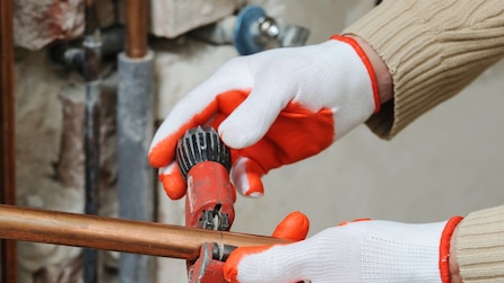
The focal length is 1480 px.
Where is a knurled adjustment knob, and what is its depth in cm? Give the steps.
Location: (201, 149)
Endpoints: (176, 151), (228, 148)
Size in the image = sqrt((228 - 176)**2 + (151 - 148)**2) = 52 px
Physical size ~ 3.9 cm
Depth = focal length * physical size / size in the image = 1480 * 3.9 / 52 = 111.0 cm
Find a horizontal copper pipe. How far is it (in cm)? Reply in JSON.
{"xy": [58, 226], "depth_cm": 101.1}
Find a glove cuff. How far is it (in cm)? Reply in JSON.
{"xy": [445, 259], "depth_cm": 102.5}
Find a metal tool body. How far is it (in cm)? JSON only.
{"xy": [208, 211], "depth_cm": 105.6}
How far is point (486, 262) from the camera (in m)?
1.01
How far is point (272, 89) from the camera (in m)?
1.13
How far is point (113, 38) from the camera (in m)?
1.35
